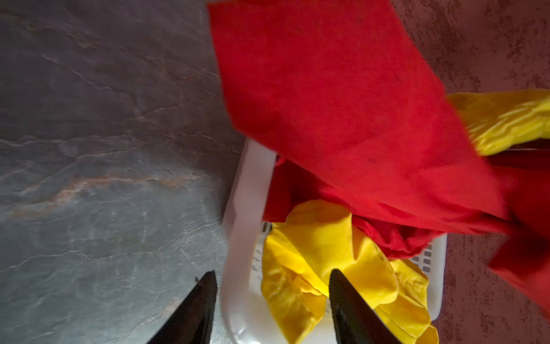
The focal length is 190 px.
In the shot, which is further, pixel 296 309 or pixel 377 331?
pixel 296 309

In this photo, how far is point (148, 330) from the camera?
15.3 centimetres

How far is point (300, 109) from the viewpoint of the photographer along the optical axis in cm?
8.1

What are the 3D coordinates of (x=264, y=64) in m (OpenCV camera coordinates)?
(-0.003, -0.038, 0.074)

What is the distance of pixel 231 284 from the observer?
8.8 cm

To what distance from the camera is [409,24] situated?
0.279 m

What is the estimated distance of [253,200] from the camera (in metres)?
0.094

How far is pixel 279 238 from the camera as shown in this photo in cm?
11.5

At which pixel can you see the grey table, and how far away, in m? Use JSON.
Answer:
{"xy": [104, 149], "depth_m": 0.142}

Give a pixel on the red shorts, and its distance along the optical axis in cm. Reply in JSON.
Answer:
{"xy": [342, 104], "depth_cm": 8.1}

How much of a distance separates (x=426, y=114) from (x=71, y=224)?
0.710 feet

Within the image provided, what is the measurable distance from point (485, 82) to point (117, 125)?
0.537m

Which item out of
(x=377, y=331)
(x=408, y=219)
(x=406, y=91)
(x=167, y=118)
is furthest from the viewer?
(x=167, y=118)

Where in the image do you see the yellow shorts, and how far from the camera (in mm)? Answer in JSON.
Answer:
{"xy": [315, 247], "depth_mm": 107}

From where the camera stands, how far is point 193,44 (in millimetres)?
183

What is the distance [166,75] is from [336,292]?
0.638ft

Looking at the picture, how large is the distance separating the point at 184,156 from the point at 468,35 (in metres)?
0.408

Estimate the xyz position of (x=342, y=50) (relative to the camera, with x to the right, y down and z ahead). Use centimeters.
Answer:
(2.7, -4.4, 7.5)

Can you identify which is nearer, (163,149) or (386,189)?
(386,189)

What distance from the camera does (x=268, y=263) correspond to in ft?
0.367
